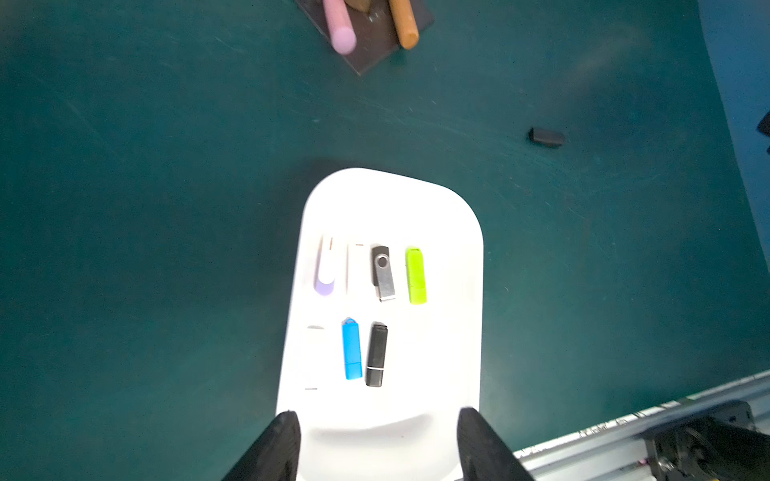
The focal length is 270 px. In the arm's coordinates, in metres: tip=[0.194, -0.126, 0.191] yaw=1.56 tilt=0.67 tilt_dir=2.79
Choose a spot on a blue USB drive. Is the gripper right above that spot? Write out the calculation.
Blue USB drive: at (351, 341)
Spot straight below the gripper: (336, 335)
Offset right in the picture: about 0.015 m
Offset up in the picture: about -0.006 m
Picture right, in the arm's axes = (cos(yaw), sin(yaw)) = (cos(1.56), sin(1.56)) = (0.011, 1.000)
Picture up, in the arm's axes = (-sin(yaw), cos(yaw)) = (-1.000, 0.011)
Move = offset right * picture right + offset up * picture up = 0.015 * (0.011, 1.000) + (-0.006) * (-1.000, 0.011) = (0.006, 0.015) m
Target = tip + move = (0.194, -0.126) + (0.006, 0.015) = (0.200, -0.111) m
Length of the move = sqrt(0.006^2 + 0.015^2) = 0.016 m
Lined up (within 0.02 m)? 0.016 < 0.02, so yes
